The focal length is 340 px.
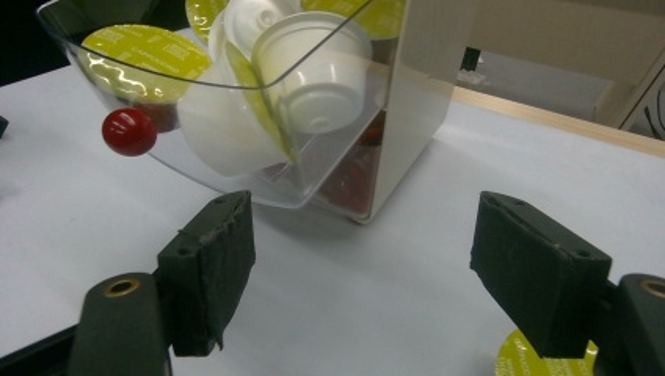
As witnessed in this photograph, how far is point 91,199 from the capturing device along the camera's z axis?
0.26 metres

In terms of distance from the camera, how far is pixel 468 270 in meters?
0.23

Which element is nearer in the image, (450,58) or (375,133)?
(375,133)

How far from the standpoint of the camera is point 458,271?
224mm

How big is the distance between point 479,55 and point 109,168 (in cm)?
217.2

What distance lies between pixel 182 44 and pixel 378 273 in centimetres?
17.1

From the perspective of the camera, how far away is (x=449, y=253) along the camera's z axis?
0.770 feet

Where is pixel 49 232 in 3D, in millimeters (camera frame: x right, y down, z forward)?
(-196, 31, 235)

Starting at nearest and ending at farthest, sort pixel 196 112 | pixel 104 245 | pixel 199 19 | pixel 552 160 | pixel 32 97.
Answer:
pixel 196 112
pixel 199 19
pixel 104 245
pixel 552 160
pixel 32 97

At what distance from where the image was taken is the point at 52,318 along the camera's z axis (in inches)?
7.49

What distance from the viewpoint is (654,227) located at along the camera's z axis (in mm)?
261

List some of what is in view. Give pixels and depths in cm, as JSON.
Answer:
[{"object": "small red knob", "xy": [127, 132], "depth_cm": 11.7}]

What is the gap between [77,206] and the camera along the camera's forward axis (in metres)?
0.25

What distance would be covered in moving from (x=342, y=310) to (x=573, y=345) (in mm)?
143

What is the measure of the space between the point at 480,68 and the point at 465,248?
2215 millimetres

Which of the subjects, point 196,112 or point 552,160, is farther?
point 552,160

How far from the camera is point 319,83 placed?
0.426 feet

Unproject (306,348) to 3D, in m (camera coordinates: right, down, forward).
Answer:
(-0.014, 0.087, 0.184)
